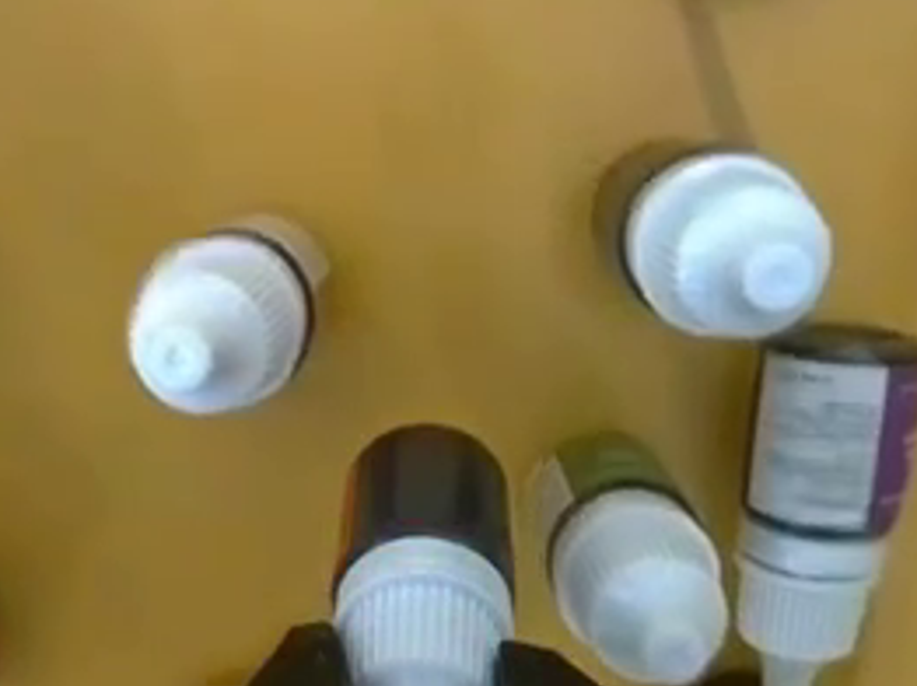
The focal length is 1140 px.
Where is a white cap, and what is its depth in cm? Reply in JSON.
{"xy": [726, 236], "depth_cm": 10.2}
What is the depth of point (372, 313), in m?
0.15
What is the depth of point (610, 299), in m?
0.15
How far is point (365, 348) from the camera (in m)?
0.15
